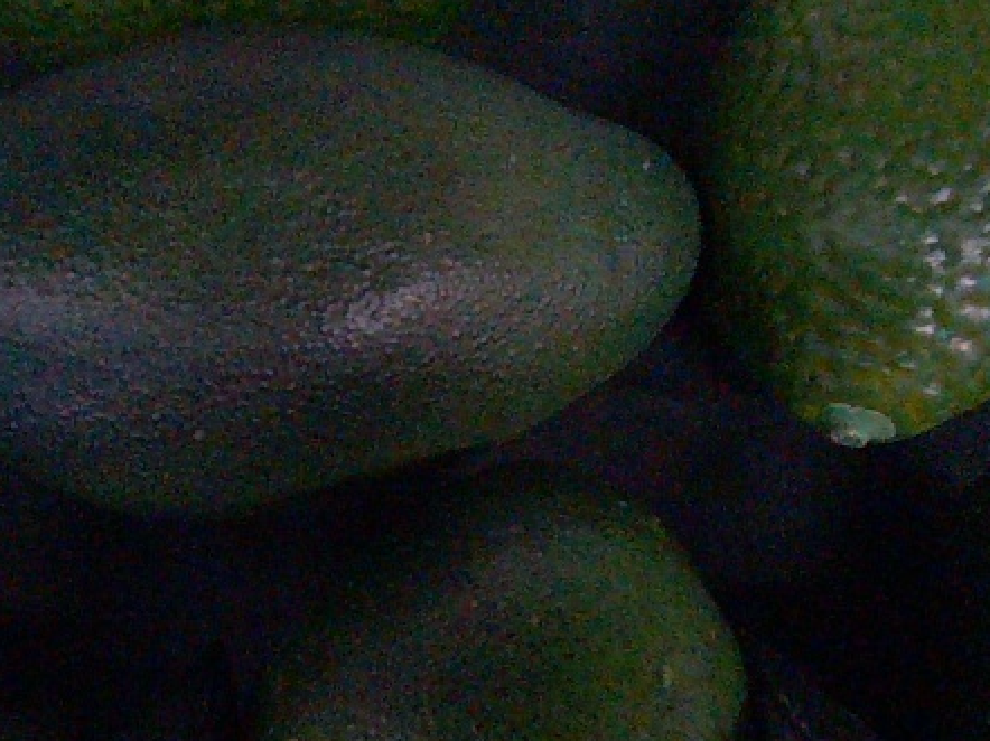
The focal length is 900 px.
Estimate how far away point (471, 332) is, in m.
0.086
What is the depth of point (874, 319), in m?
0.098
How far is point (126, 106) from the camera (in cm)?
8.6
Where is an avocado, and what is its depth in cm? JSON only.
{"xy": [294, 265], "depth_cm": 8.1}
